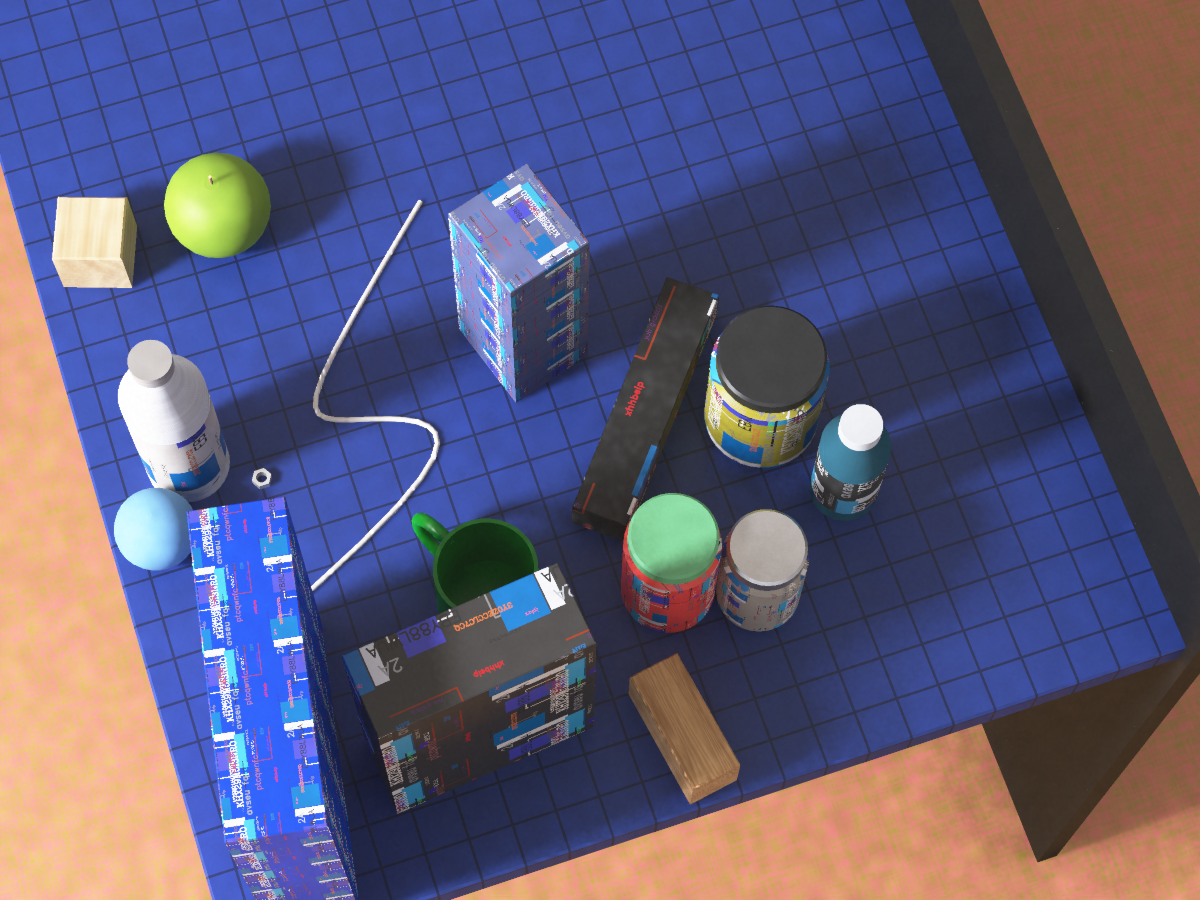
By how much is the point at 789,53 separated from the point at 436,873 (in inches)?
27.79

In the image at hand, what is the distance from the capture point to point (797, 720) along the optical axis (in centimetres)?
189.1

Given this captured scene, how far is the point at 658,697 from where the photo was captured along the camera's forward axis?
184.9cm

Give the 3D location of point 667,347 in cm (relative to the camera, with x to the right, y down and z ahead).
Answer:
(5.0, -7.6, 195.5)

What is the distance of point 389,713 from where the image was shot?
1.679 m

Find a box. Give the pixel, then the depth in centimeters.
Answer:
(645, 408), 193.8 centimeters

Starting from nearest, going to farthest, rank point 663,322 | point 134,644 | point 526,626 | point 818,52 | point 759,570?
point 526,626
point 759,570
point 663,322
point 818,52
point 134,644

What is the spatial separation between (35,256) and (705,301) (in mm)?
513

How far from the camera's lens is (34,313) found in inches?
107.75

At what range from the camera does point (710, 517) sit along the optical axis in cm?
181.7

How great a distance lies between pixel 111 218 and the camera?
197.2cm

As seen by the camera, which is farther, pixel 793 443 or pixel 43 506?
pixel 43 506

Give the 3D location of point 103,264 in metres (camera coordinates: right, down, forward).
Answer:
(-0.370, -0.138, 1.968)

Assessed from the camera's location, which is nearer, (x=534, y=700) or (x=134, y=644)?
(x=534, y=700)

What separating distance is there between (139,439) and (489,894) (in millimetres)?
833

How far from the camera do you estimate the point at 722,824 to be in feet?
8.365

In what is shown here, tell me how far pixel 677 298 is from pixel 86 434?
45.1 cm

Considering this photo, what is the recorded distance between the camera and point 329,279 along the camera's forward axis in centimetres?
201.3
